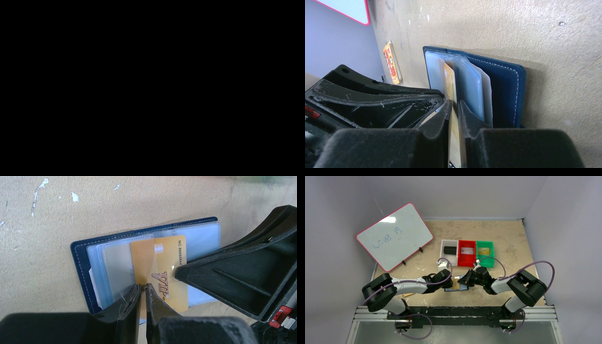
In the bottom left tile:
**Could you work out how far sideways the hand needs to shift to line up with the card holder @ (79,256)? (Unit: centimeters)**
Left 5.5 cm

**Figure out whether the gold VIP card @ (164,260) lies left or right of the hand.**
Right

